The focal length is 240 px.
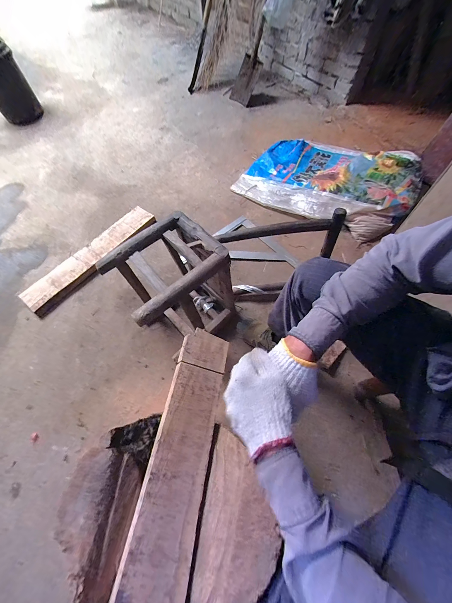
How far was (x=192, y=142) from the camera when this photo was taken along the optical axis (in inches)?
59.40

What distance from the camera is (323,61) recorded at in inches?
56.48

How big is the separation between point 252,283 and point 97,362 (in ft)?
2.285

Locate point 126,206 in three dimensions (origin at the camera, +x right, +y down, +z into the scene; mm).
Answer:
(-550, -521, 1307)

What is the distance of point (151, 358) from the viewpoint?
2.972 ft

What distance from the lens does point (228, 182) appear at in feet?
4.289

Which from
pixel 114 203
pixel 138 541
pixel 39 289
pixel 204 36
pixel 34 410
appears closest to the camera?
pixel 138 541

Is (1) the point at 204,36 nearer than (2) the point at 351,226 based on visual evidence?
No

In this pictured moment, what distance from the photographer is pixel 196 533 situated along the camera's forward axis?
42.5cm

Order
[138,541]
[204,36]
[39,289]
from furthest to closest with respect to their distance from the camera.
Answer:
[204,36], [39,289], [138,541]

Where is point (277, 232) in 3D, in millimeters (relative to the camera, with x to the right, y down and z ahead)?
(157, -209, 723)

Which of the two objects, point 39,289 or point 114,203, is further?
point 114,203

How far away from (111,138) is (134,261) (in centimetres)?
146.2

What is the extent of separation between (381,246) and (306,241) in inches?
28.57

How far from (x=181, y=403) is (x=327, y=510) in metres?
0.308

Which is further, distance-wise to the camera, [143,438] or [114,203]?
[114,203]

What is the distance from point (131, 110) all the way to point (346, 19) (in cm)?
144.1

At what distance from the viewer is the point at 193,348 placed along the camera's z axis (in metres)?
0.551

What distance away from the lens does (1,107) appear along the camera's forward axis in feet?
5.444

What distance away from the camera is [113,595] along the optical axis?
355 millimetres

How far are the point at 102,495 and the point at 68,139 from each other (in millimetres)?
2101

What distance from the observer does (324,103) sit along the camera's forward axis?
1504mm

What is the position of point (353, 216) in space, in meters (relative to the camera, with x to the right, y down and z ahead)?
(0.575, -0.383, 1.068)
